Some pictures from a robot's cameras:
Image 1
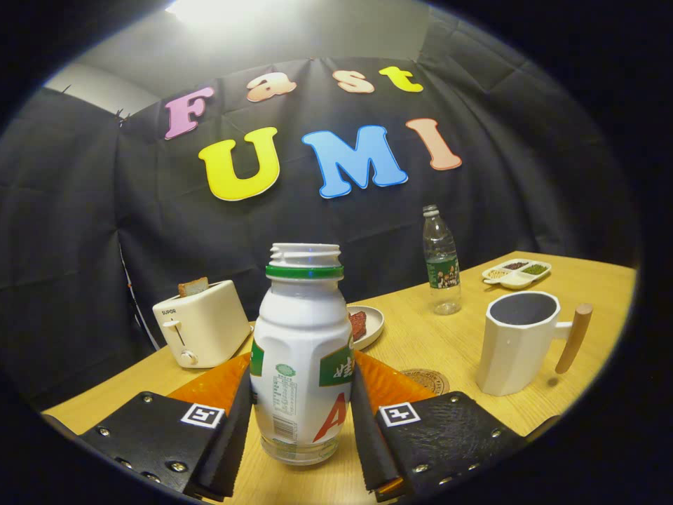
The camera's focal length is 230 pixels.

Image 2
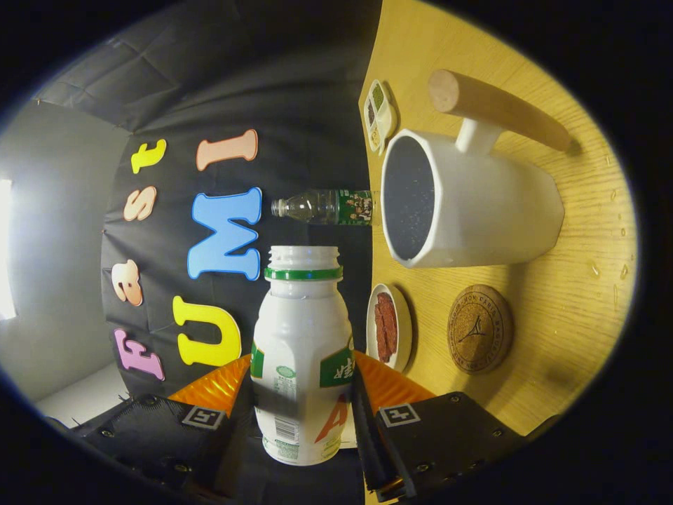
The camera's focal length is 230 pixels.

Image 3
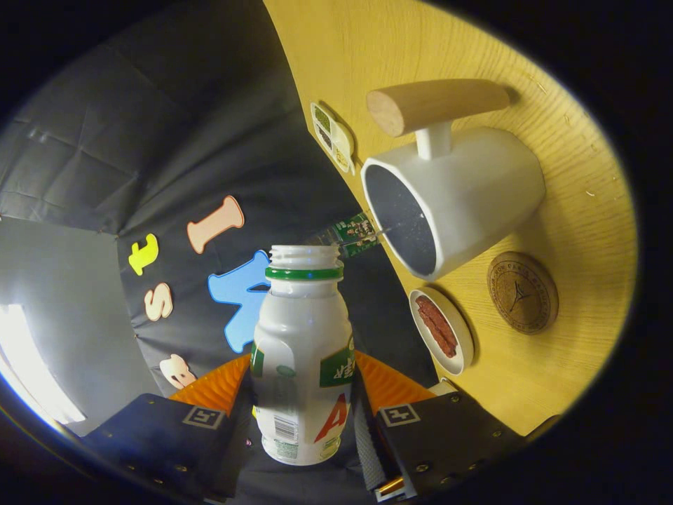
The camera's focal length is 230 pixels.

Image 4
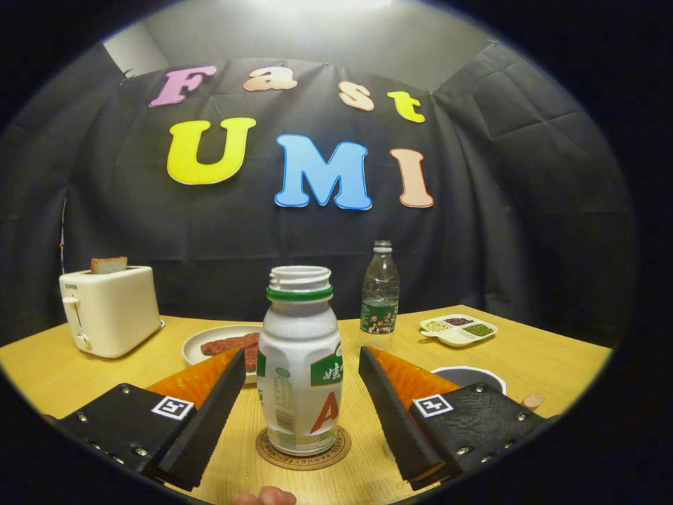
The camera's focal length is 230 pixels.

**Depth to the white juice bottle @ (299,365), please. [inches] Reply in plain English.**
Judging by eye, the white juice bottle @ (299,365) is 4.0 in from the camera.

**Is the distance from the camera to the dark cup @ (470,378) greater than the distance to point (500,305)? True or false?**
false

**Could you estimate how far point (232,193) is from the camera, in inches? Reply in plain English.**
The camera sees point (232,193) at a depth of 25.8 in.

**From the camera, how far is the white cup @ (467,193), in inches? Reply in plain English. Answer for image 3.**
The photo places the white cup @ (467,193) at a depth of 3.1 in.

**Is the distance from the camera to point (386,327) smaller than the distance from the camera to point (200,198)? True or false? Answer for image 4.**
true

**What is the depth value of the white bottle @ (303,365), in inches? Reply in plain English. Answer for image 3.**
Measured from the camera, the white bottle @ (303,365) is 3.6 in away.

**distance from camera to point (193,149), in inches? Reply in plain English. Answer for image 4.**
The z-distance from the camera to point (193,149) is 24.1 in.

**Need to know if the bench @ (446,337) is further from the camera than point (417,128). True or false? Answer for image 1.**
false

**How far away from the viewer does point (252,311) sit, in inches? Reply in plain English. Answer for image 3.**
Point (252,311) appears at a camera distance of 30.4 in.

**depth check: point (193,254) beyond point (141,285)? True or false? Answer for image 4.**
true

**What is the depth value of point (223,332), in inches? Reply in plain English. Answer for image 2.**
The scene depth at point (223,332) is 28.9 in.

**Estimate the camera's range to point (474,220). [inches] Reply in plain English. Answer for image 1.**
The camera sees point (474,220) at a depth of 31.7 in.

